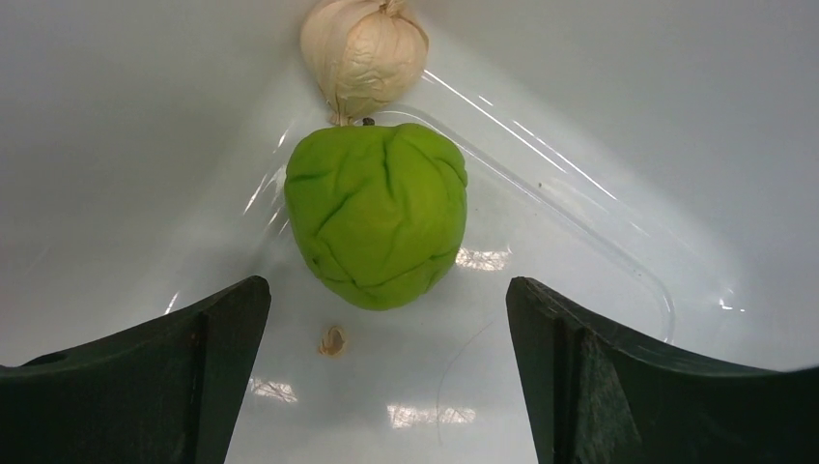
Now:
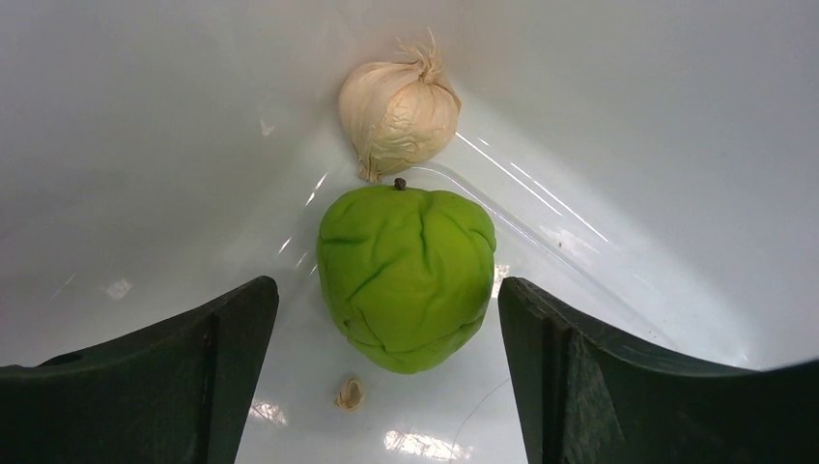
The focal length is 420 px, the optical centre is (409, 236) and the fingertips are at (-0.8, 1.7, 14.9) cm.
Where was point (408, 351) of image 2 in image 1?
[378, 284]
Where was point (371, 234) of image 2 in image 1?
[333, 166]
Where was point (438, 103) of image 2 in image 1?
[402, 36]
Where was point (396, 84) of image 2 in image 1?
[356, 15]
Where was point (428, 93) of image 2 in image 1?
[390, 25]
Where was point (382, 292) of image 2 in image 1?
[348, 224]
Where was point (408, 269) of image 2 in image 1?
[372, 198]
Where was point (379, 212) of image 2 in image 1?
[341, 145]
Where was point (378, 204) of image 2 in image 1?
[340, 138]
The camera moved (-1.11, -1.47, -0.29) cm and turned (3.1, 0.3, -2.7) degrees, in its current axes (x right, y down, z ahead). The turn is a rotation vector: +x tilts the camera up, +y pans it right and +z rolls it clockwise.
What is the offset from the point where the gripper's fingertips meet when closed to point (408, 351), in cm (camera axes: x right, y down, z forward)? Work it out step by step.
Same point in image 1: (378, 284)
Lens distortion: small
With the camera's turn undone = (378, 284) rotated by (-3.1, -0.3, 2.7) degrees = (373, 306)
Shift in y = 306 - 351 = -45 px
Pixels from centre = 306 - 236 = 70 px
Depth = (focal length * move down - pixels from centre * move ahead) / shift = (420 * (-1.47) - 70 * (-0.29)) / (-45) = (-617.4 - (-20.3)) / (-45) = -597.1 / (-45) = 13.3 cm
Right of the camera = (x - centre x) * depth / focal length = (408 - 409) * 13.3 / 420 = 0.0 cm
Down from the camera = (y - centre y) * depth / focal length = (351 - 236) * 13.3 / 420 = 3.6 cm
Offset = (right, down, depth) - fingertips = (0.0, 3.6, 13.3) - (-0.8, 1.7, 14.9) = (0.8, 1.9, -1.6) cm
Is that point where the fingertips would close? maybe
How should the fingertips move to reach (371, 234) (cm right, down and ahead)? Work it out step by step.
Same point in image 1: (333, 166)
Lens distortion: small
With the camera's turn undone = (333, 166) rotated by (-3.1, -0.3, 2.7) degrees = (334, 186)
Shift in y = 186 - 234 = -48 px
Pixels from centre = 186 - 236 = -50 px
Depth = (focal length * move down - pixels from centre * move ahead) / shift = (420 * (-1.47) - (-50) * (-0.29)) / (-48) = (-617.4 - 14.5) / (-48) = -631.9 / (-48) = 13.2 cm
Right of the camera = (x - centre x) * depth / focal length = (371 - 409) * 13.2 / 420 = -1.2 cm
Down from the camera = (y - centre y) * depth / focal length = (234 - 236) * 13.2 / 420 = -0.1 cm
Offset = (right, down, depth) - fingertips = (-1.2, -0.1, 13.2) - (-0.8, 1.7, 14.9) = (-0.4, -1.8, -1.7) cm
Is that point where the fingertips would close? no
